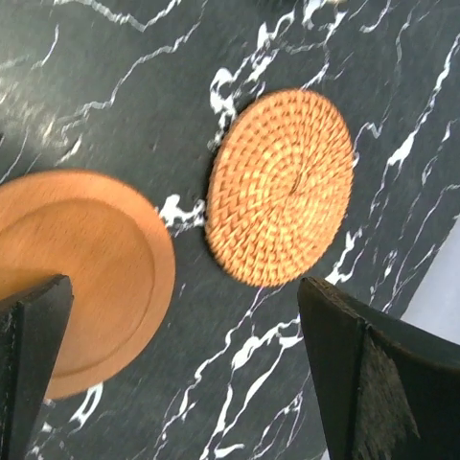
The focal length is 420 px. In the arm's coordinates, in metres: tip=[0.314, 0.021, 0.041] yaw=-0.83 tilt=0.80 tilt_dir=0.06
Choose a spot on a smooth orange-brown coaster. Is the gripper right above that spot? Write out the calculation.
Smooth orange-brown coaster: pixel (67, 222)
Where the gripper would land: (155, 267)
Gap right in the picture ≈ -0.033 m
Gap up in the picture ≈ 0.023 m
Picture right, in the arm's axes = (cos(yaw), sin(yaw)) = (cos(-0.83), sin(-0.83)) = (0.675, -0.738)
Picture up, in the arm's axes = (-sin(yaw), cos(yaw)) = (0.738, 0.675)
Move = gap right * picture right + gap up * picture up = -0.033 * (0.675, -0.738) + 0.023 * (0.738, 0.675) = (-0.005, 0.040) m
New position = tip + move = (0.314, 0.021) + (-0.005, 0.040) = (0.309, 0.061) m
Distance to move = sqrt((-0.005)^2 + 0.040^2) = 0.040 m
Lined up (within 0.02 m)? 0.040 >= 0.02, so no
